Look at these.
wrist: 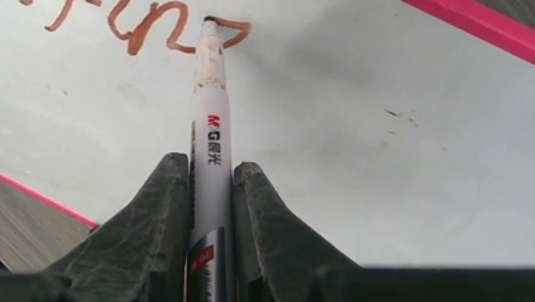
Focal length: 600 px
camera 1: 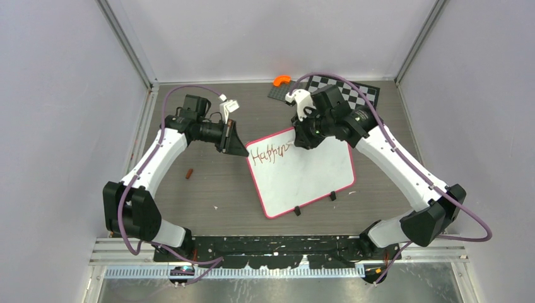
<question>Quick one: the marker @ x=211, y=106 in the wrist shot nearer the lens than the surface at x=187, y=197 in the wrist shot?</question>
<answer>no</answer>
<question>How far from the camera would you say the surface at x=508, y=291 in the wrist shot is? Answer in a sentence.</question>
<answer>I'd say 35 mm.</answer>
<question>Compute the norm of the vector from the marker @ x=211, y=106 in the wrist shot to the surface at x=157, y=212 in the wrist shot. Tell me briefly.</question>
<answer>About 49 mm.</answer>
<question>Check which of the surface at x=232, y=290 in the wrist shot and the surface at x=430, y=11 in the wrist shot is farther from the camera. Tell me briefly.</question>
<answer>the surface at x=430, y=11 in the wrist shot</answer>
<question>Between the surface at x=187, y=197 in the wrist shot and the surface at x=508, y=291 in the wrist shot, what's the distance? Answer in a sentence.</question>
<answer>I get 95 mm.</answer>
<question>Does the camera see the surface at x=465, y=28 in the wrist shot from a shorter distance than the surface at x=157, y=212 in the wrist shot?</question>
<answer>no</answer>
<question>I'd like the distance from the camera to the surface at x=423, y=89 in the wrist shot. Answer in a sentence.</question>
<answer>It's roughly 168 mm from the lens.</answer>
